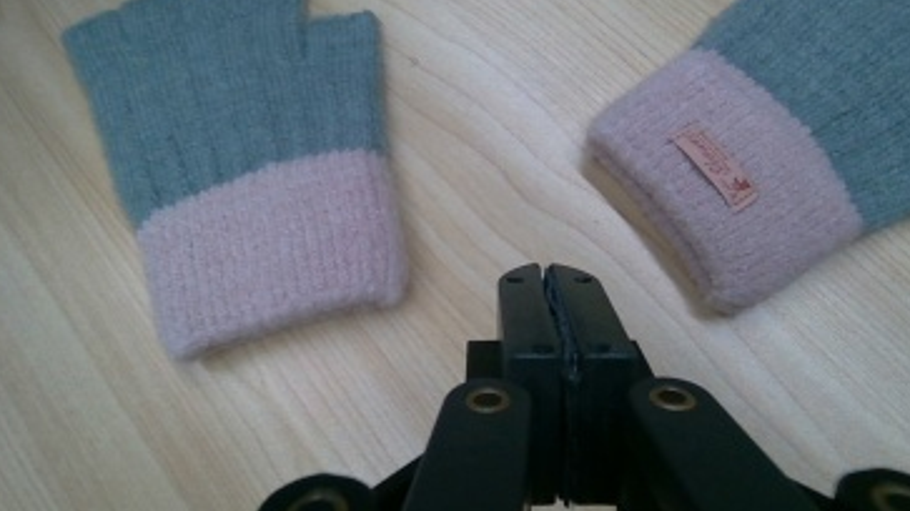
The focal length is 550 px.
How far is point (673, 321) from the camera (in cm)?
17.6
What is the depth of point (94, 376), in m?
0.18
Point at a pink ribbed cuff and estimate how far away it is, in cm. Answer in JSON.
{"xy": [274, 251], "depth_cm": 17.7}
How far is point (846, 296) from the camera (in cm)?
17.5
